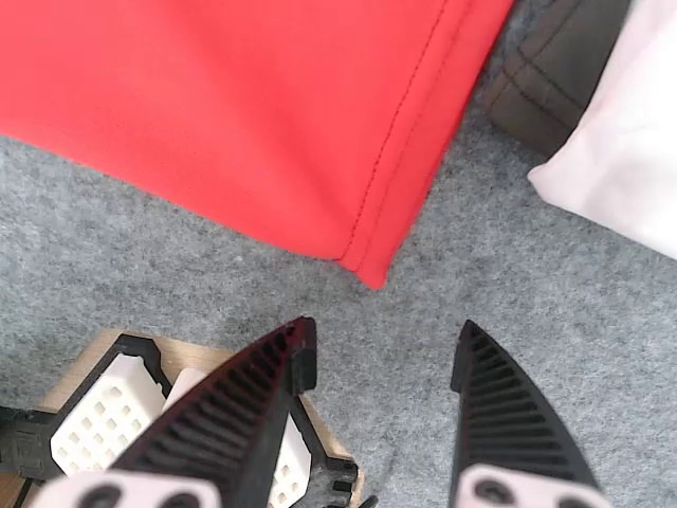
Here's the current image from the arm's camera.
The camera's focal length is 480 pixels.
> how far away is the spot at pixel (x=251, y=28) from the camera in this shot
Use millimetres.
It's roughly 142 mm from the lens.
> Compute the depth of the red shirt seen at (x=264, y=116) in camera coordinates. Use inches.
It's 6.0 in away.
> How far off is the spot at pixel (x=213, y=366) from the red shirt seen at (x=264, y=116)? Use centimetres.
Close to 11.2 cm.
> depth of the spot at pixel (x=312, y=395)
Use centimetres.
20.5 cm, roughly.
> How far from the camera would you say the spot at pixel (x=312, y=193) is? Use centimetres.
The camera is 16.0 cm from the spot at pixel (x=312, y=193).
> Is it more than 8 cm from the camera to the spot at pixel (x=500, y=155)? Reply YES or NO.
YES
